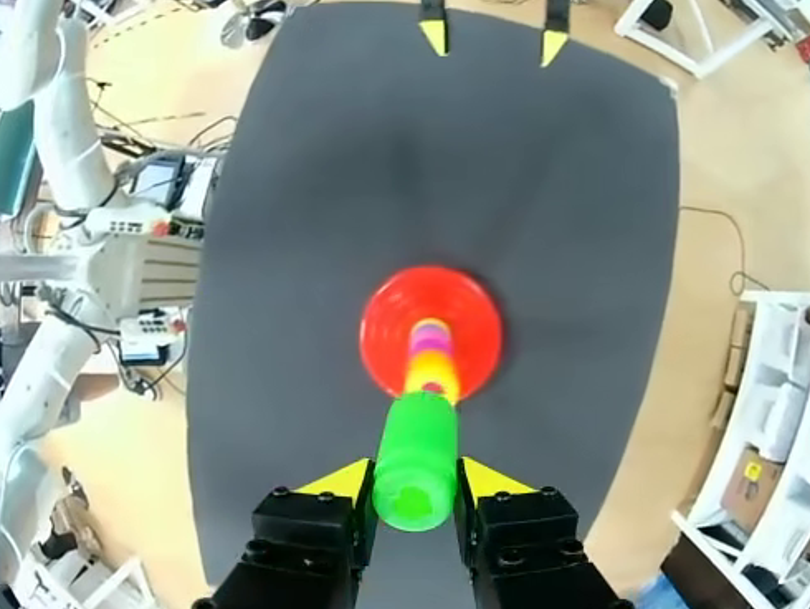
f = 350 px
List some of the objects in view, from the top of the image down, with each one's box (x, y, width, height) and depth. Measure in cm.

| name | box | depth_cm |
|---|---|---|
| red plastic plate | [359, 266, 144, 133] | 40.7 |
| brown cardboard box | [711, 391, 25, 41] | 114.6 |

